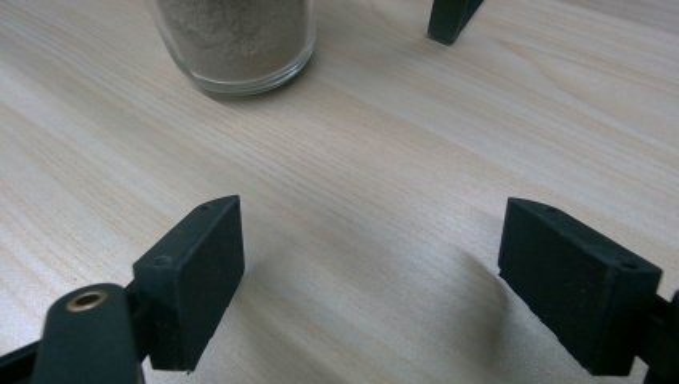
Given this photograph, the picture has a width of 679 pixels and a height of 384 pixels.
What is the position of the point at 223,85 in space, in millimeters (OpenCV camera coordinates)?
(-55, -50, 164)

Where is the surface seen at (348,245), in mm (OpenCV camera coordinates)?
(4, 21, 134)

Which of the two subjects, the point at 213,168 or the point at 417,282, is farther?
the point at 213,168

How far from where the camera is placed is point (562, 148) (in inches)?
6.13

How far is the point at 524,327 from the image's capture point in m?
0.117

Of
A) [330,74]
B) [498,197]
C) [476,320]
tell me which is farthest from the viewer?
[330,74]

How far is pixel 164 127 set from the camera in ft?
0.545

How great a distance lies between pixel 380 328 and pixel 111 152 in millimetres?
140

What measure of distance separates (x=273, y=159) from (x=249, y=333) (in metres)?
0.073

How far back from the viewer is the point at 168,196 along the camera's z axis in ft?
0.479

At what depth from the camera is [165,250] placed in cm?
6.8

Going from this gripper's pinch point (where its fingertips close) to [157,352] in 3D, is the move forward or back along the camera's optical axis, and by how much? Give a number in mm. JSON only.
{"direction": "back", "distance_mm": 47}

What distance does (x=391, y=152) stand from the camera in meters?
0.156

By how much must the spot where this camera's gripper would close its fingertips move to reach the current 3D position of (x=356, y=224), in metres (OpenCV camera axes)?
(-0.002, 0.007, 0.026)

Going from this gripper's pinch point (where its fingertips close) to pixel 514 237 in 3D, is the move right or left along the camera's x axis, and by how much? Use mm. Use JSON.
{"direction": "right", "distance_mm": 38}

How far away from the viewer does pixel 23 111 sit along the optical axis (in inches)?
6.80

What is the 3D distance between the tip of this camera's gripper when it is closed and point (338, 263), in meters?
0.028

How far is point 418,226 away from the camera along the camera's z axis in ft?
0.451

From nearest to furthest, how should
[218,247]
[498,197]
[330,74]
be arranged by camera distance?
[218,247] < [498,197] < [330,74]

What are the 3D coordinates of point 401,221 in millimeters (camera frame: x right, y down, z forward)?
(25, 12, 139)

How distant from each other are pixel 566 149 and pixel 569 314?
0.106 metres

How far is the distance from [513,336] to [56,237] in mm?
174

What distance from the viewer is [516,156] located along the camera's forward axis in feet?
0.505

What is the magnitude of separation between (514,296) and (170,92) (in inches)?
7.20

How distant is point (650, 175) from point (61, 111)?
0.899 ft

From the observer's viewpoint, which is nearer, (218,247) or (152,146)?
(218,247)

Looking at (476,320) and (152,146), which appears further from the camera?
(152,146)
